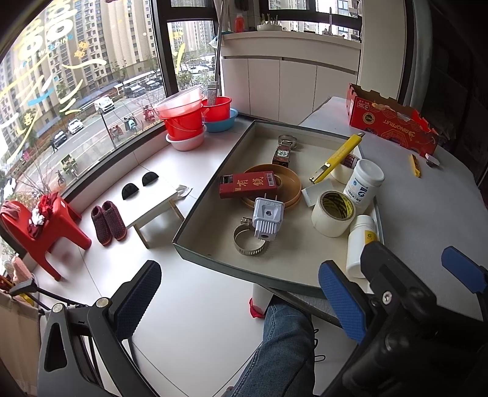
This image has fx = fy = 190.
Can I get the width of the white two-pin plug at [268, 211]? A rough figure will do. About 1 inch
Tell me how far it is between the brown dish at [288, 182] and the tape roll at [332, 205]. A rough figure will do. About 3 inches
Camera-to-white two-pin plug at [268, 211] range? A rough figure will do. About 7 inches
